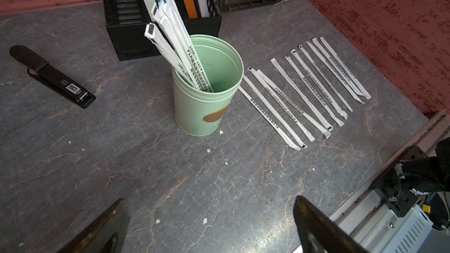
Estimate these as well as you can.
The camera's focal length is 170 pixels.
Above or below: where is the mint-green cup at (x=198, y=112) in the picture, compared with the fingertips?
The mint-green cup at (x=198, y=112) appears above the fingertips in the picture.
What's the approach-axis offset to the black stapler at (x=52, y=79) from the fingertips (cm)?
Approx. 24 cm.
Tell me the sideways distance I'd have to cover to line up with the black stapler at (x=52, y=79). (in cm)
For the black stapler at (x=52, y=79): 29 cm left.
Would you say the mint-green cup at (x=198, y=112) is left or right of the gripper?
My answer: left.
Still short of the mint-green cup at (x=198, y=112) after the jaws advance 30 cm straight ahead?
No
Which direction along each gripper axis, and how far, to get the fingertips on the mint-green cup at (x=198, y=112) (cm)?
You'd move 2 cm left, 3 cm down and 17 cm forward.
